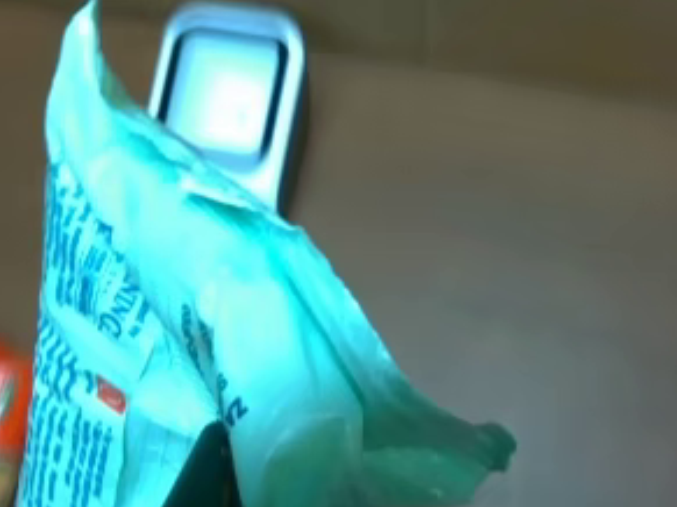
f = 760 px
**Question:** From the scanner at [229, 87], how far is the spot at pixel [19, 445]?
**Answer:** 23.7 cm

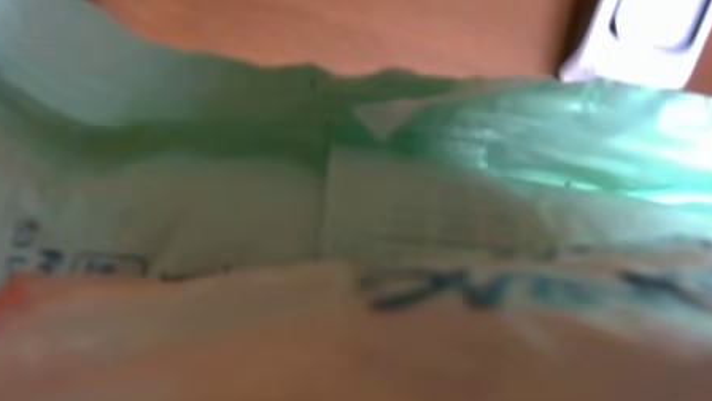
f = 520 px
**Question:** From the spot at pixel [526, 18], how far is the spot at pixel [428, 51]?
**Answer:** 9.7 cm

